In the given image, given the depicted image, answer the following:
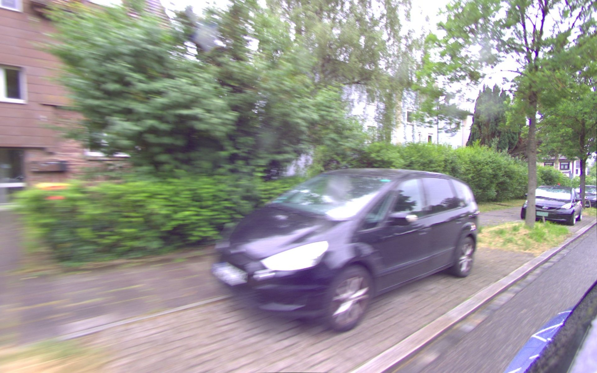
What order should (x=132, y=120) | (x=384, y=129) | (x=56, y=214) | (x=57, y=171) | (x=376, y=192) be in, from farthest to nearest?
(x=384, y=129) → (x=57, y=171) → (x=132, y=120) → (x=56, y=214) → (x=376, y=192)

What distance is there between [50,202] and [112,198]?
0.90 m

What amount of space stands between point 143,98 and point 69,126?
1847 millimetres

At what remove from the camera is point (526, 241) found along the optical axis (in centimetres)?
749

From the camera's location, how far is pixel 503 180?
21122mm

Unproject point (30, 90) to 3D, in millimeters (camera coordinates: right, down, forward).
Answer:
(-8518, -2869, 9970)

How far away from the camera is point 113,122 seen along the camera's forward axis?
15.5 ft

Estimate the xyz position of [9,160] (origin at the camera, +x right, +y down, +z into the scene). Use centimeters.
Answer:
(-1066, -80, 1153)

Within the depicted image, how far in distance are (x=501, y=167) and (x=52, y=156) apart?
878 inches

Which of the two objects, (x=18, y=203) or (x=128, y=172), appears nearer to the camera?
(x=18, y=203)

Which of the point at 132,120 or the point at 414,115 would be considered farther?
the point at 414,115

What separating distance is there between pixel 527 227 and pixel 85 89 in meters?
10.9

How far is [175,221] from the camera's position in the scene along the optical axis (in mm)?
5262

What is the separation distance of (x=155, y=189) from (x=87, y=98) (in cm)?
196

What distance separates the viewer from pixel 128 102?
5149 millimetres

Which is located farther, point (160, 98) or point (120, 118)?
point (120, 118)

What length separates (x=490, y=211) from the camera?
1467 centimetres

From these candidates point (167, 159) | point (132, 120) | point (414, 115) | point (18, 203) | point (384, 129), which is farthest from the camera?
point (384, 129)

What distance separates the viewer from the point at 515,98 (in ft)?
29.6

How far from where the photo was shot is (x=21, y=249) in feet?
17.8

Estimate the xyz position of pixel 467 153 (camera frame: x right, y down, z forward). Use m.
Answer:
(9.89, -1.60, 17.62)

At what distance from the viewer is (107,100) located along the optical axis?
5.22 m

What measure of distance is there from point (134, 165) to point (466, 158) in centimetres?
1642
